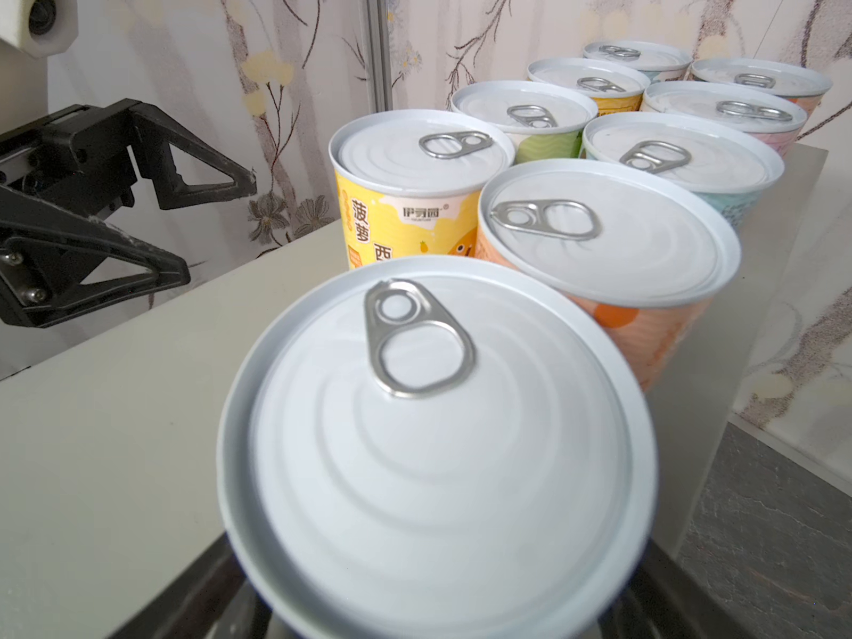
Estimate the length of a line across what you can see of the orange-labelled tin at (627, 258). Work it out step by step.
Real size ≈ 7.6 cm
Endpoints: (512, 167), (700, 315)
Size in pixels = √((700 − 512)² + (315 − 167)²) = 239 px
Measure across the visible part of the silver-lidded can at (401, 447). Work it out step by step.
Real size ≈ 7.5 cm
Endpoints: (218, 447), (655, 447)
Size in pixels = 655 − 218 = 437 px
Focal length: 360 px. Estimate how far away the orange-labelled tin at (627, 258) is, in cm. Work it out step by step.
Distance = focal length × real size ÷ size in pixels = 360 × 7.6 ÷ 239 = 11.4 cm
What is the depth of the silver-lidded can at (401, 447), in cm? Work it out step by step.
Distance = focal length × real size ÷ size in pixels = 360 × 7.5 ÷ 437 = 6.2 cm
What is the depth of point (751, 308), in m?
0.174
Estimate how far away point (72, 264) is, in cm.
18.3
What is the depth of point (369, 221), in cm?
13.7
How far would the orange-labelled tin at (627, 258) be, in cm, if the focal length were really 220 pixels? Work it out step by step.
Distance = focal length × real size ÷ size in pixels = 220 × 7.6 ÷ 239 = 7.0 cm
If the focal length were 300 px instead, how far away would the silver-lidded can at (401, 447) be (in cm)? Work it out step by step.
Distance = focal length × real size ÷ size in pixels = 300 × 7.5 ÷ 437 = 5.1 cm
